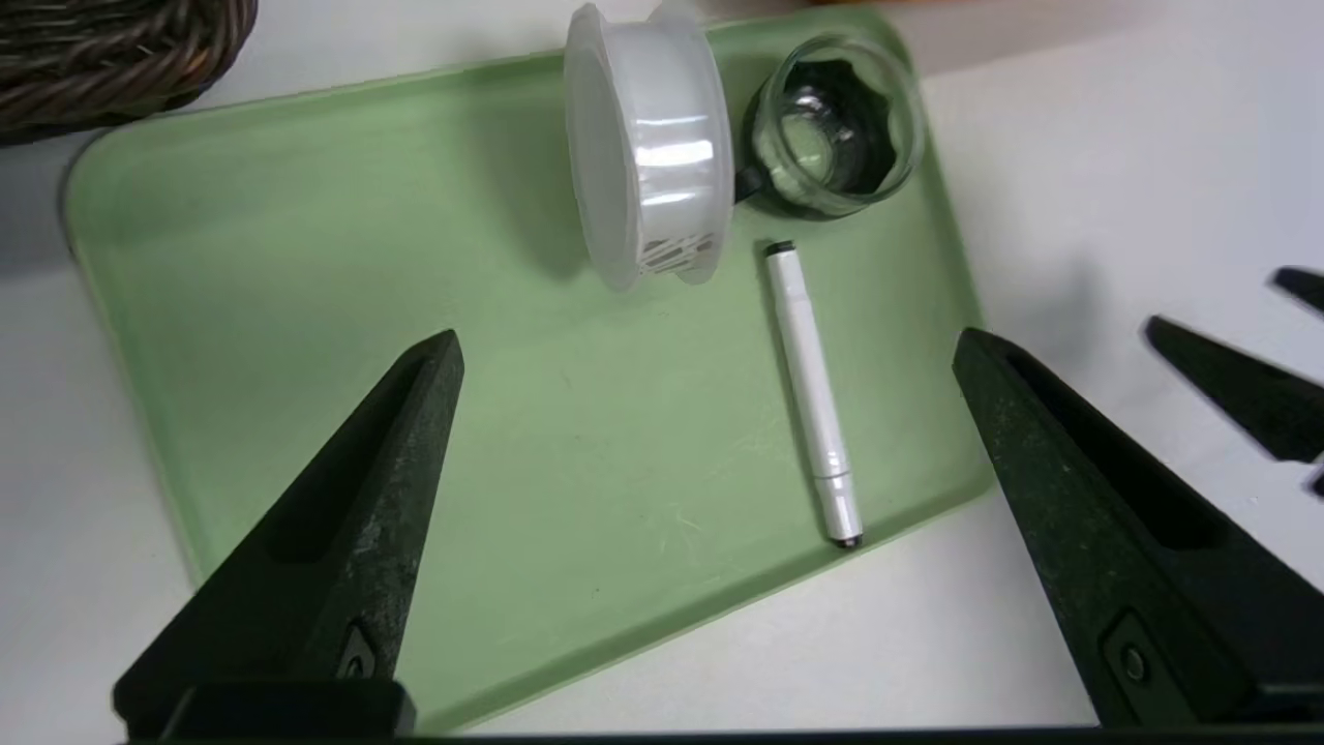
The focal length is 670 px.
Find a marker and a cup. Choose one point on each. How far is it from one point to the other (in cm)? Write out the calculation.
Marker: at (812, 393), depth: about 33.0 cm
Cup: at (834, 141), depth: about 33.9 cm
Difference across the image: about 12.9 cm
Depth difference = 33.9 - 33.0 = 0.9 cm
Distance = sqrt(difference across the image^2 + depth difference^2) = sqrt(12.9^2 + 0.9^2) = 12.9 cm
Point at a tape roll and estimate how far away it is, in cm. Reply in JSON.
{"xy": [645, 146], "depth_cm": 21.8}
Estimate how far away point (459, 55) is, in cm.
30.1
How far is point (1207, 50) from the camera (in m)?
0.440
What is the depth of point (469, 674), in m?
0.292
